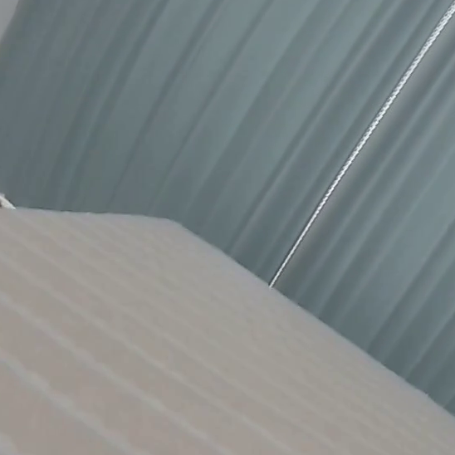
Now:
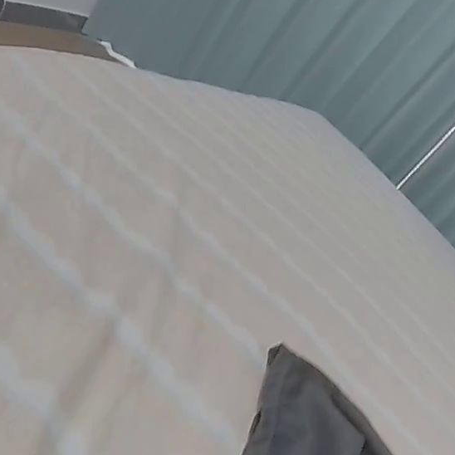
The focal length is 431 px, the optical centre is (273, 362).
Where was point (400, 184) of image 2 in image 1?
[273, 281]
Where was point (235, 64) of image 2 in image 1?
[96, 184]
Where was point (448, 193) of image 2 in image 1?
[325, 277]
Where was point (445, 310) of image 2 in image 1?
[318, 407]
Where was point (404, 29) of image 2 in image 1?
[253, 122]
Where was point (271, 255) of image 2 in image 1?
[40, 400]
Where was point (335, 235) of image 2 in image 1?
[157, 353]
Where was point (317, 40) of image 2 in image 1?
[171, 148]
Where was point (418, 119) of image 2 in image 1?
[282, 208]
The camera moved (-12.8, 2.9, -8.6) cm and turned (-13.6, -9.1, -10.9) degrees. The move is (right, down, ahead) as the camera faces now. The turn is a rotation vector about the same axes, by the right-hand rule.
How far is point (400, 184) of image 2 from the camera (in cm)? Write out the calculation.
Same point in image 1: (273, 281)
Lens distortion: too large to triangulate
Depth ≈ 143.5 cm
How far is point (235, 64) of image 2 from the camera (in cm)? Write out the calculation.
Same point in image 1: (96, 184)
Lens distortion: too large to triangulate
Depth ≈ 148.4 cm
